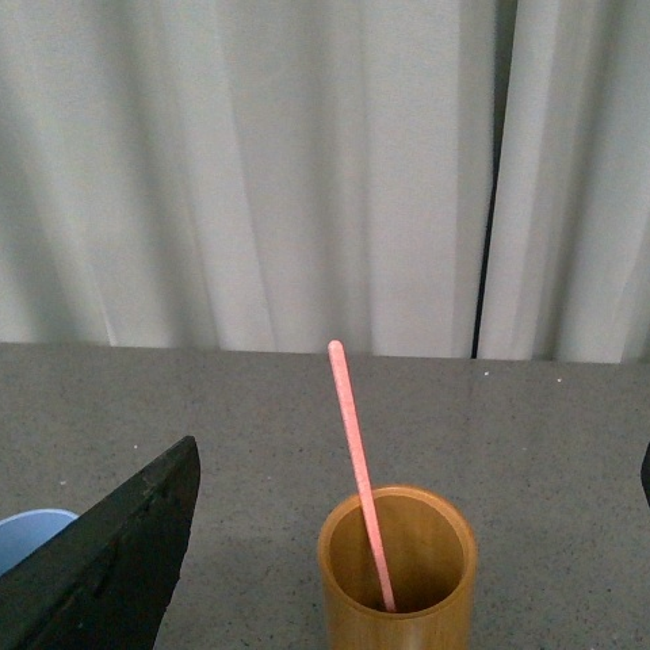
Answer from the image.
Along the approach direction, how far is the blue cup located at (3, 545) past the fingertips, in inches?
5 in along the approach axis.
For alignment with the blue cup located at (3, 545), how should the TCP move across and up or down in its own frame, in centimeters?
Go 22 cm left and 19 cm down.
